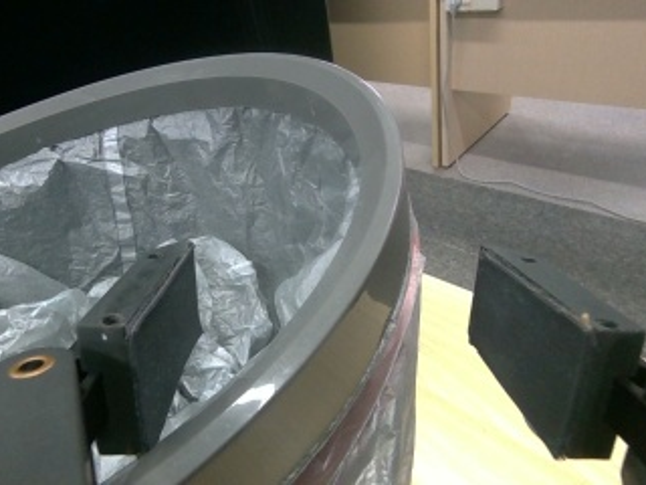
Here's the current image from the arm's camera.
Measured in 3D, the distance from the point at x=582, y=441 to the point at x=556, y=146 is 1.97 m.
The depth of the point at x=354, y=59 is 1.81 m.
From where the picture was taken, the point at x=340, y=391 is about 0.07 m away.
Measured in 3D, the distance from the point at x=523, y=83 to the point at x=628, y=75 is 0.28 m.
The scene depth at the point at x=556, y=146 is 1.79 m.
Straight-line distance, the point at x=267, y=447 to the point at x=354, y=59: 1.92 m.
The depth of the point at x=523, y=83 is 1.44 m.
